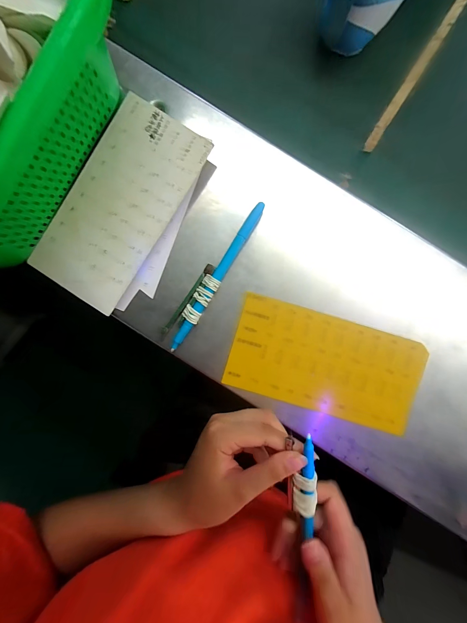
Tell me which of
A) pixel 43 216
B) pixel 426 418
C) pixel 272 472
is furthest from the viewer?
pixel 426 418

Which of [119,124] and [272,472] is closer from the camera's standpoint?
[272,472]

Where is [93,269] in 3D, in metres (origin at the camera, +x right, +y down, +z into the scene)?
(-0.137, -0.041, 0.267)

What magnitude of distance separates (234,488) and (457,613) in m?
0.59

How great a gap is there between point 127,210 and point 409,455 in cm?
37.7

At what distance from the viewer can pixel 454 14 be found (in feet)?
0.94

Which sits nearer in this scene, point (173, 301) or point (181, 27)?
point (173, 301)

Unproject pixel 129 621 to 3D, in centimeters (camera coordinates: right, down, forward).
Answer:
(-6.7, 20.2, 17.7)

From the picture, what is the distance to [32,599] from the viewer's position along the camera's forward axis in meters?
0.21

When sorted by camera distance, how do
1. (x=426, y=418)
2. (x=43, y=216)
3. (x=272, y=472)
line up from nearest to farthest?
(x=272, y=472)
(x=43, y=216)
(x=426, y=418)

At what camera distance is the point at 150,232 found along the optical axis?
0.27 m

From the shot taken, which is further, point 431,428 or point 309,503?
point 431,428

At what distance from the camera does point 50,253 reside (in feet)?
0.88

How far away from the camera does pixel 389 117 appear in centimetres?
29.4

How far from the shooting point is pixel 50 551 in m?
0.26

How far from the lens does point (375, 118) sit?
0.971 feet

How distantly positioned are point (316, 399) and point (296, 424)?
1.27 inches

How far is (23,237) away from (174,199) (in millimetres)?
139

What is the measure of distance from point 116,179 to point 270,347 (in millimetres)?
227

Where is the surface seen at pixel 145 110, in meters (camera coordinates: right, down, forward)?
(-0.084, -0.192, 0.259)

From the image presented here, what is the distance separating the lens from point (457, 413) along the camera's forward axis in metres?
0.28

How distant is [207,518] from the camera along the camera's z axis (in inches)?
8.40

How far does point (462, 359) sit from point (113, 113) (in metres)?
0.42
